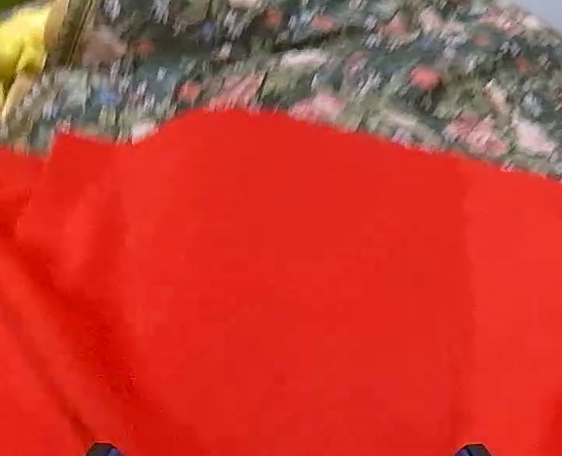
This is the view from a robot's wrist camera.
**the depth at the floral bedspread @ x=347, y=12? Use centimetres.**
The range from the camera to the floral bedspread @ x=347, y=12 is 53 cm.

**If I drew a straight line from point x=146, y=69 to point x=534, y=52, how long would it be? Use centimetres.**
The actual distance between point x=146, y=69 and point x=534, y=52 is close to 46 cm.

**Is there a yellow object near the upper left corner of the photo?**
Yes, there is.

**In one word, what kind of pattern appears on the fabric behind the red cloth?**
Floral

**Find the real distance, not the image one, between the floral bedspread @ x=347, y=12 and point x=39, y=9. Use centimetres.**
The direct distance between the floral bedspread @ x=347, y=12 and point x=39, y=9 works out to 38 cm.

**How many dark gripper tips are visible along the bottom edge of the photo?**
Two gripper tips

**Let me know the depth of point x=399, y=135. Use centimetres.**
In this image, the depth of point x=399, y=135 is roughly 30 cm.

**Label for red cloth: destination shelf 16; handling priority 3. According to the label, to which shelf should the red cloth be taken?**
Shelf 16

